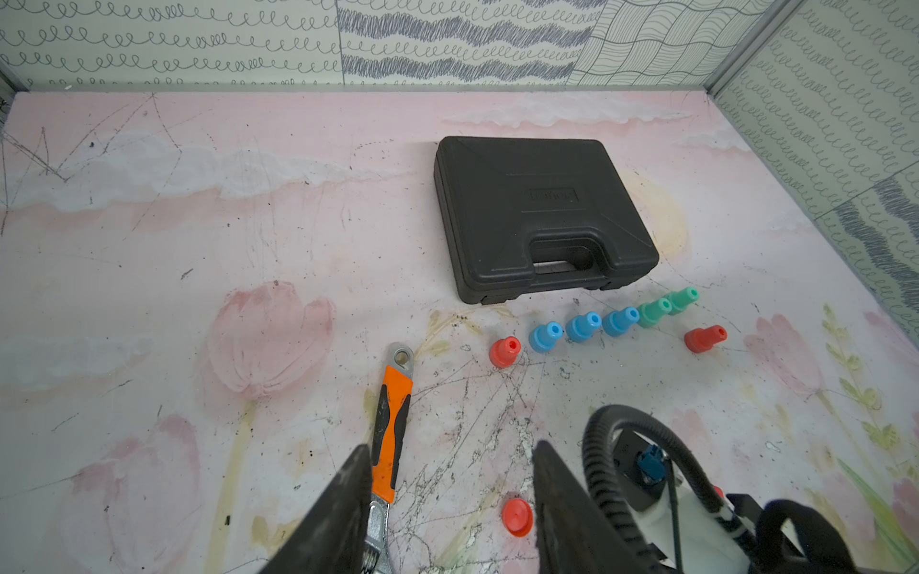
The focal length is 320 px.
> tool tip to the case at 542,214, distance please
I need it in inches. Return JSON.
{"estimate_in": 11.9}
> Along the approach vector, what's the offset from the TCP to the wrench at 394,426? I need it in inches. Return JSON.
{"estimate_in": 5.3}
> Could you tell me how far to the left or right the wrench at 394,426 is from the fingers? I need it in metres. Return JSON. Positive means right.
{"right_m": -0.052}
